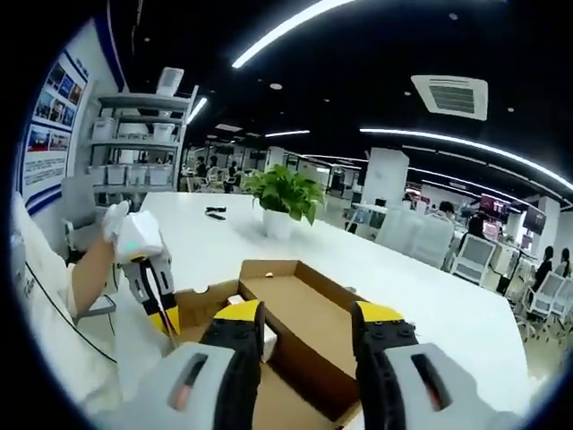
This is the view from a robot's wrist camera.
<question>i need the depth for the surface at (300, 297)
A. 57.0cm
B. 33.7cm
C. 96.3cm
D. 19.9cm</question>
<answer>B.</answer>
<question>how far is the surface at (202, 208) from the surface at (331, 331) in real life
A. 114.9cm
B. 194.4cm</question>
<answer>A.</answer>
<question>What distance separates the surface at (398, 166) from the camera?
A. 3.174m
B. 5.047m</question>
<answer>B.</answer>
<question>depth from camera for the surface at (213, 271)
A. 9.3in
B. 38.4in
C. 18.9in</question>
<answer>C.</answer>
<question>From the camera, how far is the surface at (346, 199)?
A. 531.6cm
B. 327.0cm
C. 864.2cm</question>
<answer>A.</answer>
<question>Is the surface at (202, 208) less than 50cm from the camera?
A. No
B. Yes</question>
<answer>A.</answer>
